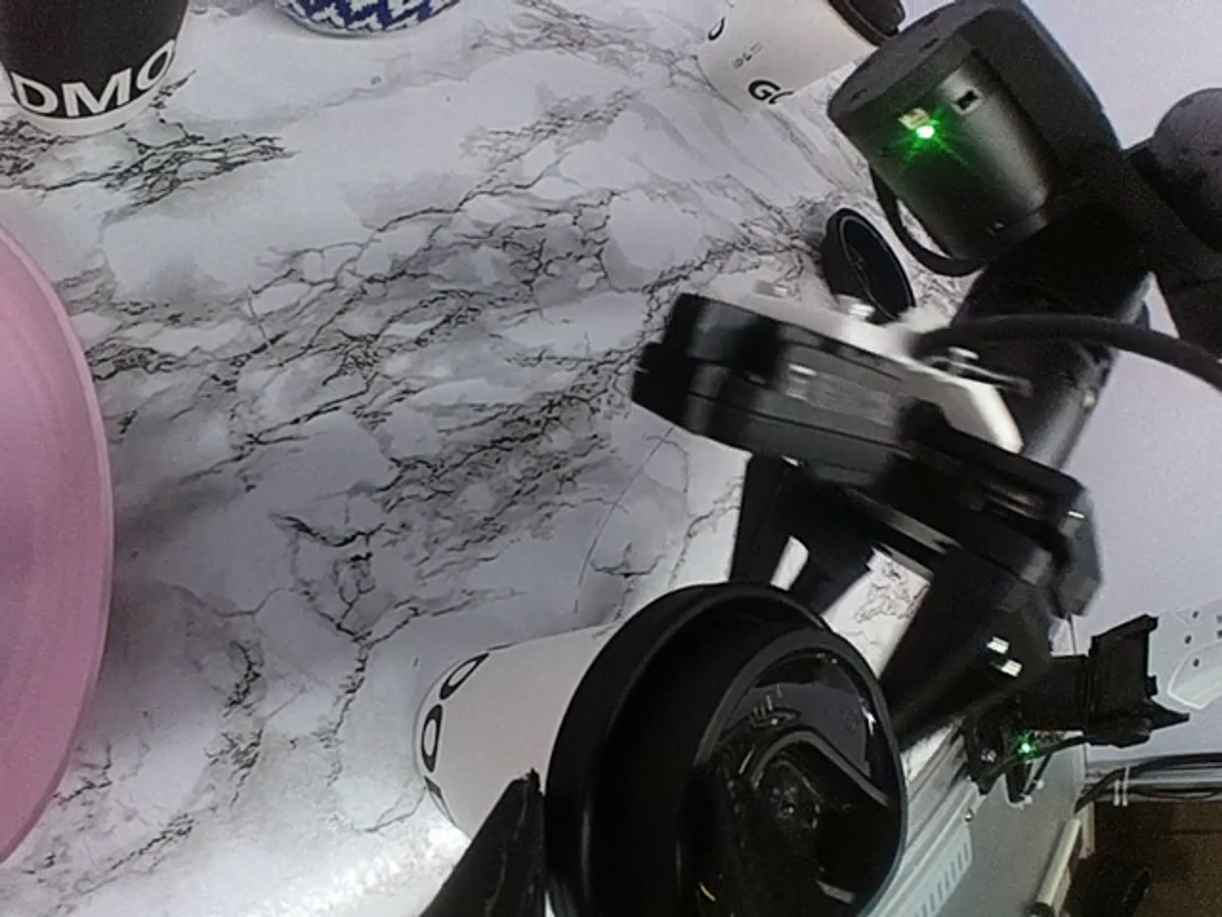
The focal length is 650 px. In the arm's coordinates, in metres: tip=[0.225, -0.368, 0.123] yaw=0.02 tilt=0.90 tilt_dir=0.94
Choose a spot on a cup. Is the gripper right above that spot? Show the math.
Cup: at (770, 48)
Where the gripper would land: (629, 806)
Gap right in the picture ≈ 0.162 m
Gap up in the picture ≈ 0.347 m
Picture right, in the arm's axes = (cos(yaw), sin(yaw)) = (cos(0.02), sin(0.02)) = (1.000, 0.020)
Picture up, in the arm's axes = (-sin(yaw), cos(yaw)) = (-0.020, 1.000)
Move = gap right × picture right + gap up × picture up = 0.162 × (1.000, 0.020) + 0.347 × (-0.020, 1.000) = (0.155, 0.350) m
New position = tip + move = (0.225, -0.368) + (0.155, 0.350) = (0.380, -0.018) m
Length of the move = √(0.155² + 0.350²) = 0.383 m
Lined up (within 0.02 m)? 0.383 ≥ 0.02, so no
